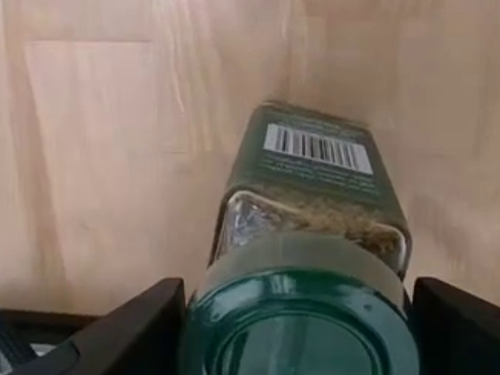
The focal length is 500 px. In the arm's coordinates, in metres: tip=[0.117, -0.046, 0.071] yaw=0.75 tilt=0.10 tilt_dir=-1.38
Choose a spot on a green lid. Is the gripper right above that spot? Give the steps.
Green lid: at (218, 341)
Going straight down, the gripper lands at: (297, 307)
Offset right in the picture ≈ -0.014 m
Offset up in the picture ≈ 0.009 m (measured in the arm's xy plane; from this camera angle, the point appears below the landing spot)
Picture right, in the arm's axes = (cos(yaw), sin(yaw)) = (cos(0.75), sin(0.75)) = (0.732, 0.682)
Picture up, in the arm's axes = (-sin(yaw), cos(yaw)) = (-0.682, 0.732)
Move = offset right × picture right + offset up × picture up = -0.014 × (0.732, 0.682) + 0.009 × (-0.682, 0.732) = (-0.016, -0.003) m
New position = tip + move = (0.117, -0.046) + (-0.016, -0.003) = (0.101, -0.049) m
Distance to move = √((-0.016)² + (-0.003)²) = 0.016 m
Lined up (within 0.02 m)? 0.016 < 0.02, so yes
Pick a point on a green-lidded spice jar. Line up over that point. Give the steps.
Green-lidded spice jar: at (296, 341)
Going straight down, the gripper lands at: (297, 307)
Offset right in the picture ≈ -0.001 m
Offset up in the picture ≈ 0.009 m (measured in the arm's xy plane; from this camera angle, the point appears below the landing spot)
Picture right, in the arm's axes = (cos(yaw), sin(yaw)) = (cos(0.75), sin(0.75)) = (0.732, 0.682)
Picture up, in the arm's axes = (-sin(yaw), cos(yaw)) = (-0.682, 0.732)
Move = offset right × picture right + offset up × picture up = -0.001 × (0.732, 0.682) + 0.009 × (-0.682, 0.732) = (-0.007, 0.006) m
New position = tip + move = (0.117, -0.046) + (-0.007, 0.006) = (0.110, -0.040) m
Distance to move = √((-0.007)² + 0.006²) = 0.009 m
Lined up before the move (within 0.02 m)? 0.009 < 0.02, so yes
